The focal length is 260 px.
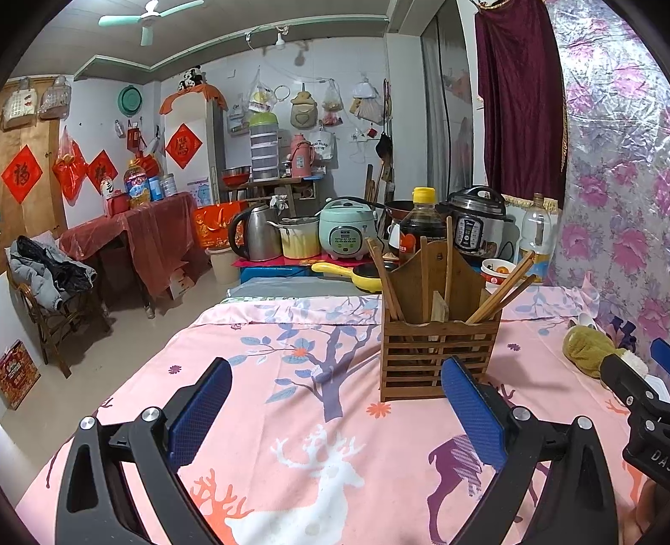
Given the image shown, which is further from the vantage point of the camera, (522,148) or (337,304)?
(522,148)

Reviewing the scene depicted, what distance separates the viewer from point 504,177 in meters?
0.87

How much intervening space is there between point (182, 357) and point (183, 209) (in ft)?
5.69

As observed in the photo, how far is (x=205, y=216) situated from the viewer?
1837 millimetres

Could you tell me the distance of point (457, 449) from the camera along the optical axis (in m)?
0.21

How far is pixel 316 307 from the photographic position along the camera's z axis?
22.34 inches

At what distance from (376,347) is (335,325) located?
111 mm

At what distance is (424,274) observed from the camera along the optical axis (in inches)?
12.54

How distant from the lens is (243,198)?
209.4 centimetres

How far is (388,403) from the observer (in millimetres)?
300

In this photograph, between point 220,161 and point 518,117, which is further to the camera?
point 220,161

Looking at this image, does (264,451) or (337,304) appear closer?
(264,451)

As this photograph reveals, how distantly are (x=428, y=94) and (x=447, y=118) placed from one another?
267 millimetres

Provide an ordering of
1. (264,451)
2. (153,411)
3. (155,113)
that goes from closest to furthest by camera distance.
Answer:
(153,411)
(264,451)
(155,113)

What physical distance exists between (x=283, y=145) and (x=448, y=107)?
1.55 metres

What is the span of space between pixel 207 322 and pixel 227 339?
0.10 metres

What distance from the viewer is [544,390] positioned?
0.26 m

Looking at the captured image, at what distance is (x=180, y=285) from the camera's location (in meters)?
1.79

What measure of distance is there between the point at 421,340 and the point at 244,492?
25.6cm

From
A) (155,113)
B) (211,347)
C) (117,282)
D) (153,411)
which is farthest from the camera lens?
(155,113)

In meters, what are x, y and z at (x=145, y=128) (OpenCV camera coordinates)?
(-2.089, -1.629, 1.975)

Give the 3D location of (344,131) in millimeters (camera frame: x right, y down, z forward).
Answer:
(86, -1289, 2139)

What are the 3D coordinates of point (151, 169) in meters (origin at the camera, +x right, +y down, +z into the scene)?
(-1.910, -1.104, 2.072)
